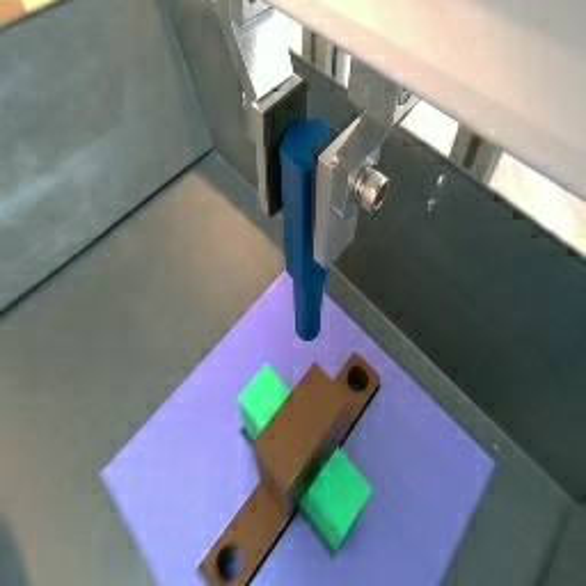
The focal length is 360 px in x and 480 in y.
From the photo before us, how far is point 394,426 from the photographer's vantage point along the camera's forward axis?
305mm

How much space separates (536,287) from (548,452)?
0.125 m

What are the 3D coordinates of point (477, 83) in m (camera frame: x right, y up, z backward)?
(0.033, 0.027, -0.062)

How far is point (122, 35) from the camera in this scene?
482 mm

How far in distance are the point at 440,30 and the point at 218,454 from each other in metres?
0.283

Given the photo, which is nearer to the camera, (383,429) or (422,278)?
(383,429)

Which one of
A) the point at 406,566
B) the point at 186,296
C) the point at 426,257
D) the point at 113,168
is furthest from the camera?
the point at 113,168

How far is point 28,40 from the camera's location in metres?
0.432

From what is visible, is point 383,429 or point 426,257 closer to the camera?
point 383,429

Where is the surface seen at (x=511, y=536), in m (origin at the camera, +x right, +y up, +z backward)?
(0.201, -0.163, -0.315)

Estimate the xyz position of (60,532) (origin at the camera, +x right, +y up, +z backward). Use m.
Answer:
(-0.205, -0.163, -0.321)

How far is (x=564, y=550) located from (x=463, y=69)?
0.371m

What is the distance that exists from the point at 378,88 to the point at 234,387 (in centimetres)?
25.7

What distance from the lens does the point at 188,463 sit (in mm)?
294

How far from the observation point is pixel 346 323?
0.350 meters

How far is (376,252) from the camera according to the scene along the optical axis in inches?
15.65

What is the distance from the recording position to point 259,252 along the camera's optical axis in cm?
45.8

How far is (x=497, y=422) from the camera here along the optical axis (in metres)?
0.355

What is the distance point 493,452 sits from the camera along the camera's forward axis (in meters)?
0.346

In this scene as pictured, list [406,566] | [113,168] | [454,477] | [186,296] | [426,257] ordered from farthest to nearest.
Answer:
[113,168] → [186,296] → [426,257] → [454,477] → [406,566]

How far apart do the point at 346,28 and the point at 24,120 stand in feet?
1.634

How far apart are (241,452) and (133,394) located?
0.488 feet
